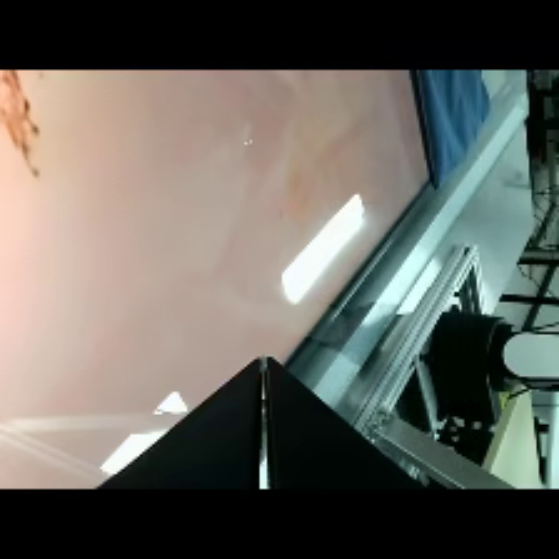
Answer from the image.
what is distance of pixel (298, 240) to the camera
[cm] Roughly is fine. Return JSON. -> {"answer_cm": 55}
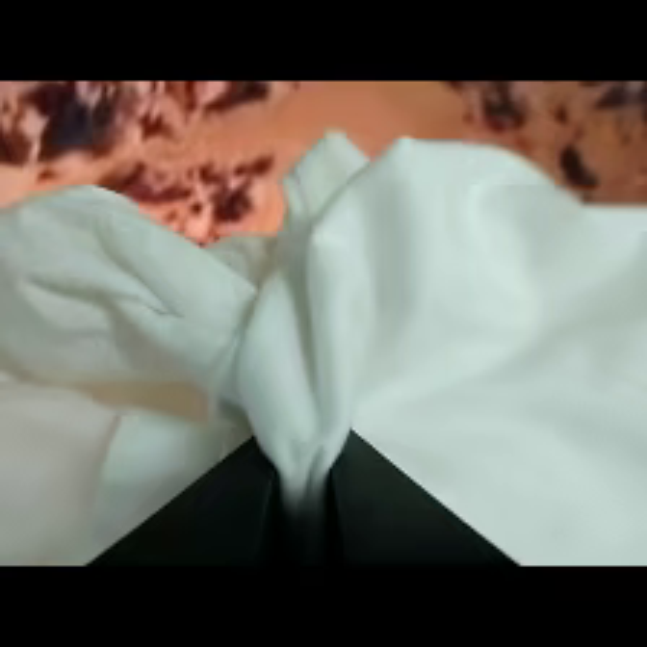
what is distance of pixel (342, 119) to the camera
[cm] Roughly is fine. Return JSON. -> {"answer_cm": 28}
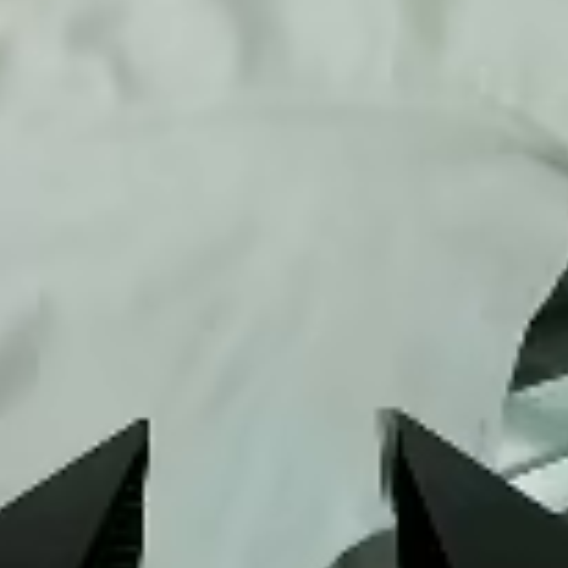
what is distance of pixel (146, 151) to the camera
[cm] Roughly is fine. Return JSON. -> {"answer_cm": 26}
